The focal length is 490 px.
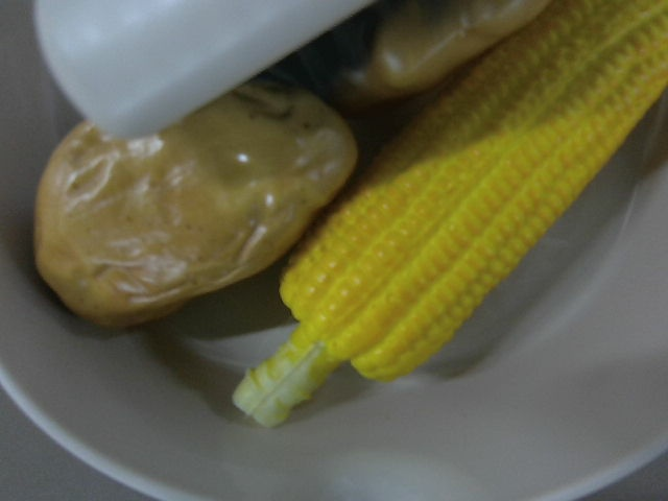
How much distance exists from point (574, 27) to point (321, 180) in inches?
3.03

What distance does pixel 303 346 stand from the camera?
13.5 centimetres

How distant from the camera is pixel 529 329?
15.5cm

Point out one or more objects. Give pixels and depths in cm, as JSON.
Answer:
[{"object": "potato", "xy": [189, 209], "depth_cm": 12.1}, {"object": "brush", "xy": [167, 53], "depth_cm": 9.4}, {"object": "corn", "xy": [470, 231], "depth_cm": 12.7}]

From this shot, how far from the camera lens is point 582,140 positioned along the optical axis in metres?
0.13

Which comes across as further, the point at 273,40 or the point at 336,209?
the point at 336,209

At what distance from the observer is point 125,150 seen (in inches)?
4.83

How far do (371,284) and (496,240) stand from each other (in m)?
0.04

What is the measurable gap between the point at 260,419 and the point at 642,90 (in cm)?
13.8

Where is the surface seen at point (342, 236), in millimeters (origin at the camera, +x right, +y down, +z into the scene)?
(2, -5, 132)

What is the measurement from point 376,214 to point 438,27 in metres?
0.05

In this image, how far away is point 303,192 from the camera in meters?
0.12

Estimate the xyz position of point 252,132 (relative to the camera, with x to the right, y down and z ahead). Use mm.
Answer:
(-21, -30, 121)

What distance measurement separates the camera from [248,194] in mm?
121

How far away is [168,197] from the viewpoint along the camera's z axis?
121 mm

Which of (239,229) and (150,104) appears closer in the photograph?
(150,104)

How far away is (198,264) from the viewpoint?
4.92 inches
